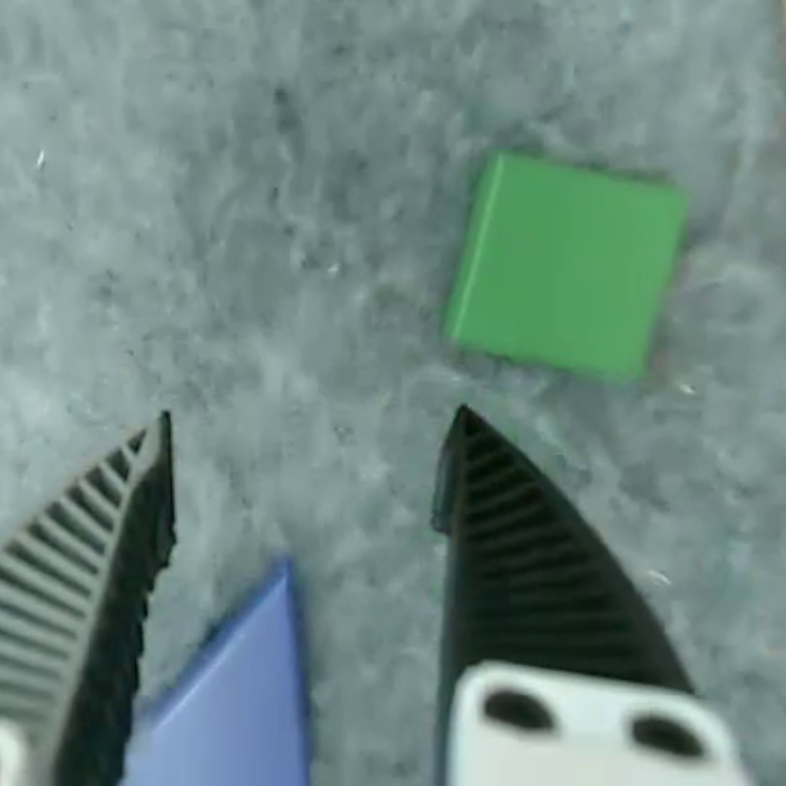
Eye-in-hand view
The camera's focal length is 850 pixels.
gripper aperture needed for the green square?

36 millimeters

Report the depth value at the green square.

151 millimeters

